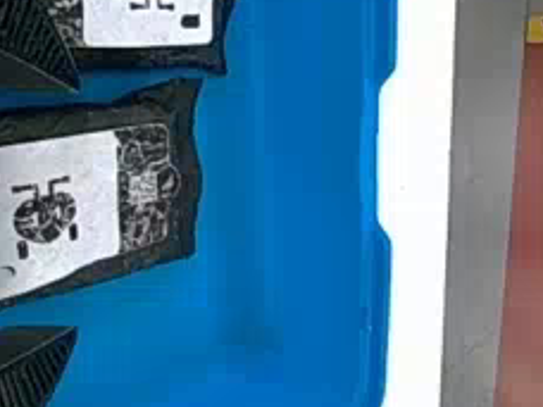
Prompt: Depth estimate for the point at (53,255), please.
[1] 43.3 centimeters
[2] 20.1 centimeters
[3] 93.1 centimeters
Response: 2

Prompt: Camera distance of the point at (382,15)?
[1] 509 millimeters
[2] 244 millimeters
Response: 2

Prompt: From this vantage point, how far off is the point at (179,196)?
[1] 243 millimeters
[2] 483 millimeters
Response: 1

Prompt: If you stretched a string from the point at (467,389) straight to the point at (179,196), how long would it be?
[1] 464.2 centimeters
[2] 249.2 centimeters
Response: 2

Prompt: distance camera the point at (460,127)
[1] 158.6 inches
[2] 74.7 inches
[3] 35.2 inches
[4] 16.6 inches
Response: 2

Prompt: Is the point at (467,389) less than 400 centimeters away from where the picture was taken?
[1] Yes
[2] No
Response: 1

